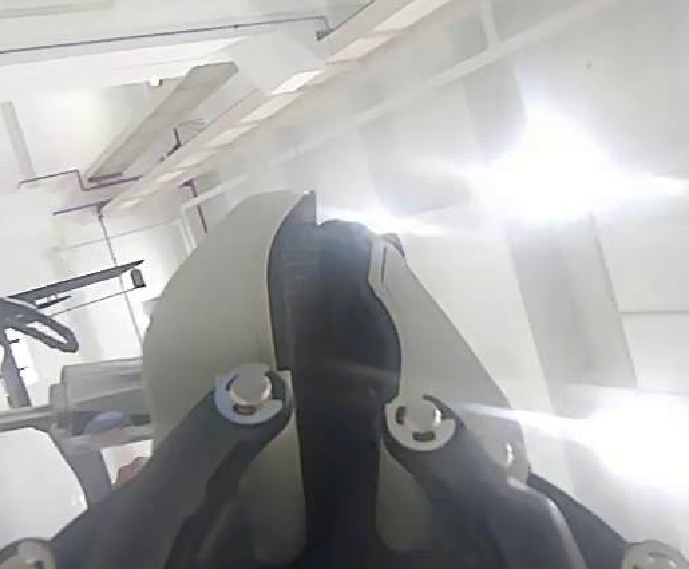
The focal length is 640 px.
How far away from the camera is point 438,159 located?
7.48m

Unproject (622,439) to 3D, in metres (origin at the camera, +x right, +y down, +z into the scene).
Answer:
(2.784, 1.552, 6.406)

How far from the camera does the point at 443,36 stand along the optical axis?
697.4 cm

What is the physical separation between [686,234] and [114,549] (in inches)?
254.35

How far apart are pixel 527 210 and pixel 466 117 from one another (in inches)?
49.77

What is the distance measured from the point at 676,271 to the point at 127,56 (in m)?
5.80

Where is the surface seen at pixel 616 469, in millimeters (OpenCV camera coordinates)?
(2769, 1881, 6534)

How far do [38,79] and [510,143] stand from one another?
4.91 m

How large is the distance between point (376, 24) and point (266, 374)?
7180 millimetres

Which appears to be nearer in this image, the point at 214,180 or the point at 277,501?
the point at 277,501

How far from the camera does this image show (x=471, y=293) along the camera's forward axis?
7325 mm

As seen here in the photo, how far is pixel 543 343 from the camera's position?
680.2cm

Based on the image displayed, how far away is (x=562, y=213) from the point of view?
21.767 ft

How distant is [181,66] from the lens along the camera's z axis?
7.07 metres

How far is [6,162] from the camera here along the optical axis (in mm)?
7629

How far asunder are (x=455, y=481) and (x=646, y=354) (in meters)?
6.85

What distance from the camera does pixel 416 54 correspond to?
727.1 cm

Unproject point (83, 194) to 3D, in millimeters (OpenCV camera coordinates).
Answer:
(-3409, -1171, 8268)

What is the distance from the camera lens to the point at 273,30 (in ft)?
23.47

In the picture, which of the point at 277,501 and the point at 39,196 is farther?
the point at 39,196
